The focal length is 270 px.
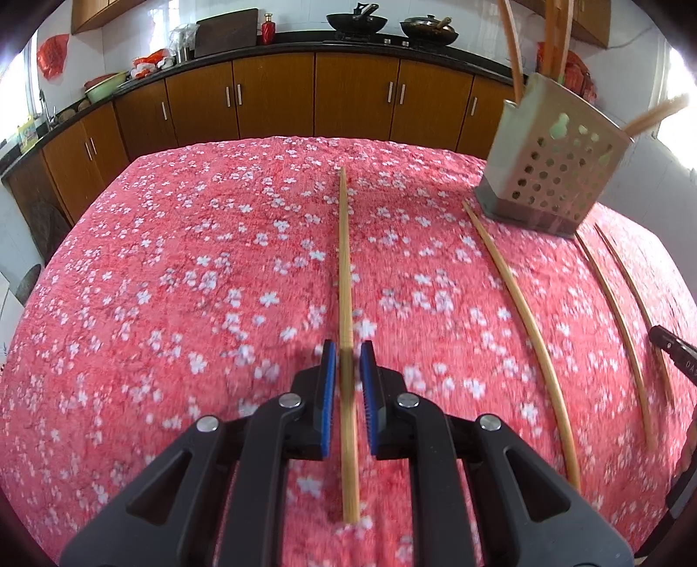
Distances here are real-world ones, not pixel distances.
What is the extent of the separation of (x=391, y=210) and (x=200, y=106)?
4.279ft

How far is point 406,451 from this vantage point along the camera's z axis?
0.219 feet

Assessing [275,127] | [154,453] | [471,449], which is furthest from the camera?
[275,127]

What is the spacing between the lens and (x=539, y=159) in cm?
15.9

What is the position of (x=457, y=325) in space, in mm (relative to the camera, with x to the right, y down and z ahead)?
(62, 23, 143)

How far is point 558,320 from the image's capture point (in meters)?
0.147

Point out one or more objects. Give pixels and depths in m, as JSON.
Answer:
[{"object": "pink flowered cloth", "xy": [174, 261], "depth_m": 0.158}, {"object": "perforated beige utensil holder", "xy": [553, 165], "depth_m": 0.158}]

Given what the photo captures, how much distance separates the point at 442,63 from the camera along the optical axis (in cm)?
84.8

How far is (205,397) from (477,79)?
1468mm

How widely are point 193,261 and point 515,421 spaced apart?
21.7 centimetres

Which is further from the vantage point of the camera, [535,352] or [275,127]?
[275,127]

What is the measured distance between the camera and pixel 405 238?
7.34 inches

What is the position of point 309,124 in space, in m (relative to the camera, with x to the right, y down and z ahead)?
(-0.180, -0.755, 1.098)

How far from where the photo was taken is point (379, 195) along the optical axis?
0.218 meters

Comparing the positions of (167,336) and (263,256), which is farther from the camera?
(263,256)

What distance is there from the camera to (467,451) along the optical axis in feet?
0.208

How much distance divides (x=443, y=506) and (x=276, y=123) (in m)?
1.361

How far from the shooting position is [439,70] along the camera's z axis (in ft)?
2.878
